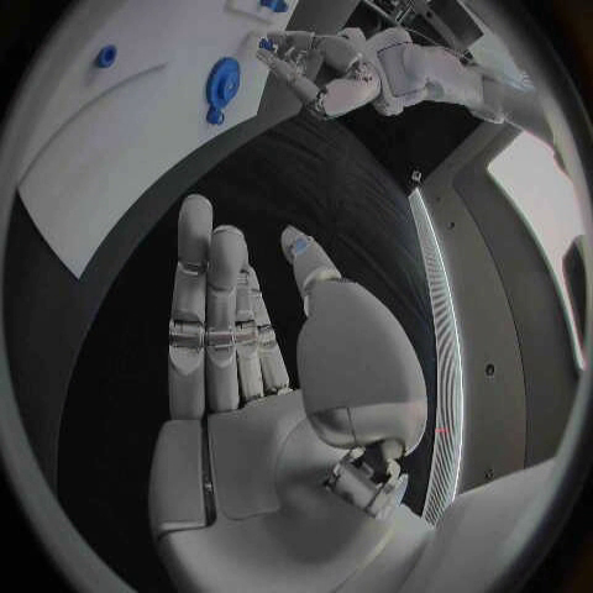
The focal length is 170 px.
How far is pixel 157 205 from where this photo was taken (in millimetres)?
187

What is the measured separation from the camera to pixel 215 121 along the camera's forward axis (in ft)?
0.56

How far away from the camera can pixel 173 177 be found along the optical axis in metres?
0.19

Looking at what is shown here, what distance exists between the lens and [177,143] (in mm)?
147

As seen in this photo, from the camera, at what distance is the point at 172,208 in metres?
0.22

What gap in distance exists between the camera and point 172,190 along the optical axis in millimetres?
205

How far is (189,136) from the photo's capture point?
160 mm

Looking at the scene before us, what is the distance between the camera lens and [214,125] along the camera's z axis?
191 mm
